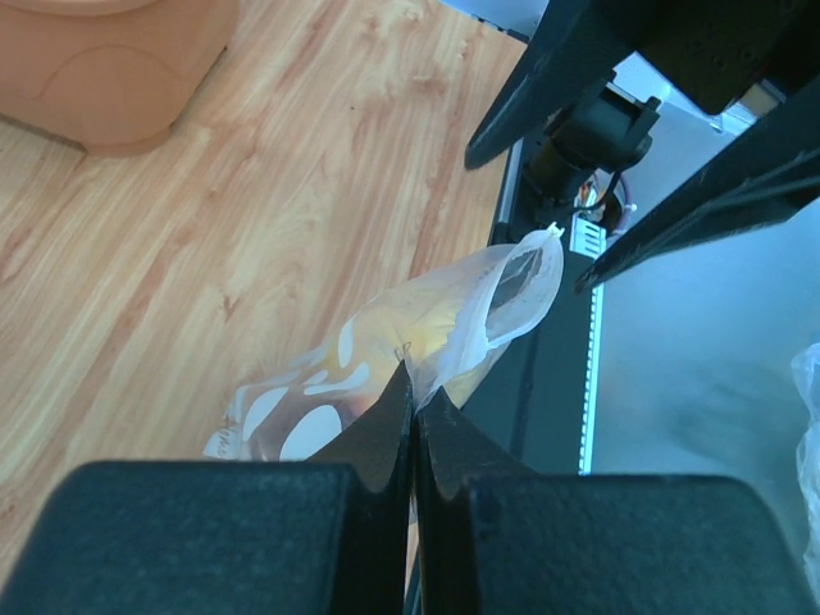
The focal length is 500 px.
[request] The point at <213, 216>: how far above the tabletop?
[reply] 0.0 inches.
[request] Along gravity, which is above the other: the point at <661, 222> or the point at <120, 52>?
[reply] The point at <661, 222>.
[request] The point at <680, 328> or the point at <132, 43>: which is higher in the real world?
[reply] The point at <132, 43>.
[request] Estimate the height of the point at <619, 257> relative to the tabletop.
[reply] 11.8 inches.
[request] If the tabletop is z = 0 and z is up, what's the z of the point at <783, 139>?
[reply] 13.4 inches.
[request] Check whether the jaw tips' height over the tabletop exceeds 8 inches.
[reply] Yep.
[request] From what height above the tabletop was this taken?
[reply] 15.7 inches.
